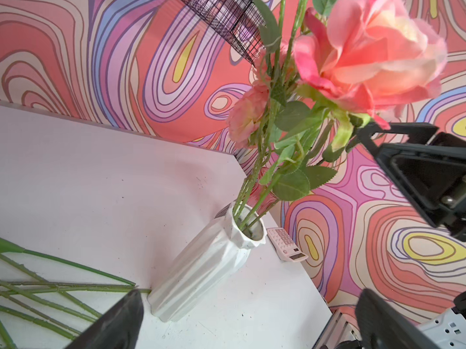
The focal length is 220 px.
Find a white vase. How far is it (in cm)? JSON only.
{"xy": [216, 253], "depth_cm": 30.5}
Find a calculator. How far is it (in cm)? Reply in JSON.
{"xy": [290, 253], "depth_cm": 75.7}
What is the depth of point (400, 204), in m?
0.697
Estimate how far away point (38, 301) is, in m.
0.297
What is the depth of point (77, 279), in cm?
34.1
